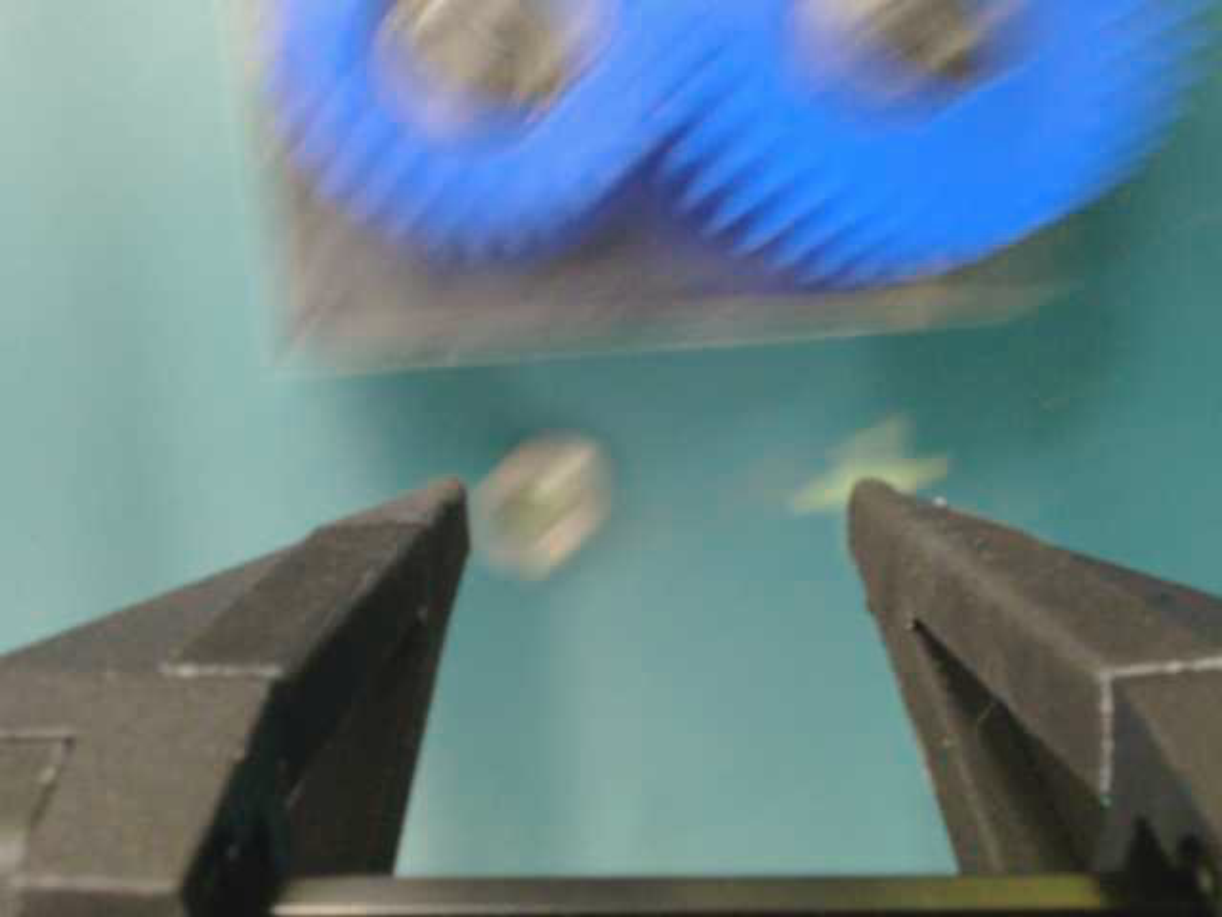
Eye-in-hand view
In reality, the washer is 0.03 m wide.
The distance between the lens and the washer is 0.25 m.
